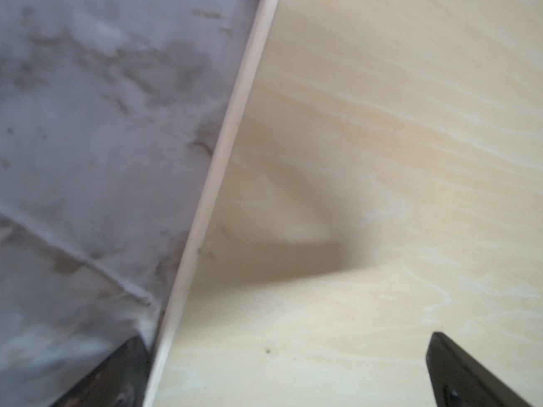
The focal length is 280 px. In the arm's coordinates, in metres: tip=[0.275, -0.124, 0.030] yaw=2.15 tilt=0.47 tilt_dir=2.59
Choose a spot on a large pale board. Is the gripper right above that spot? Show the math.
Large pale board: pixel (456, 187)
Where the gripper would land: (269, 314)
Gap right in the image ≈ 0.094 m
Gap up in the image ≈ 0.039 m
Image right, in the arm's axes = (cos(yaw), sin(yaw)) = (cos(2.15), sin(2.15)) = (-0.547, 0.837)
Image up, in the arm's axes = (-sin(yaw), cos(yaw)) = (-0.837, -0.547)
Move = gap right × image right + gap up × image up = 0.094 × (-0.547, 0.837) + 0.039 × (-0.837, -0.547) = (-0.084, 0.057) m
New position = tip + move = (0.275, -0.124) + (-0.084, 0.057) = (0.191, -0.067) m
Length of the move = √((-0.084)² + 0.057²) = 0.102 m
Lined up (within 0.02 m)? 0.102 ≥ 0.02, so no
